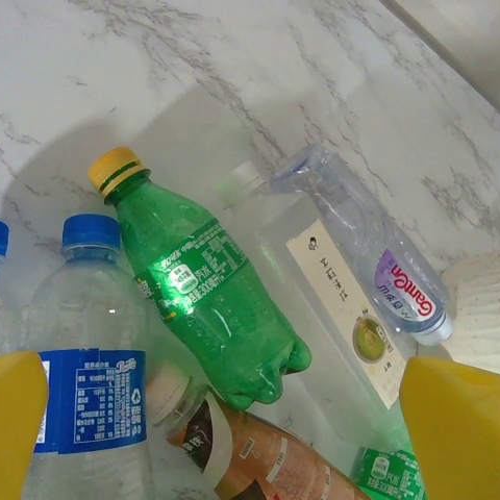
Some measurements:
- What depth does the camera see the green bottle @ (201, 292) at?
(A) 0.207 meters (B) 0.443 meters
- A
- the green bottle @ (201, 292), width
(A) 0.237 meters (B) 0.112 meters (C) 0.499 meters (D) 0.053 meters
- D
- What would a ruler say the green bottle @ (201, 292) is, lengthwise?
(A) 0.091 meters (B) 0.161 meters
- B
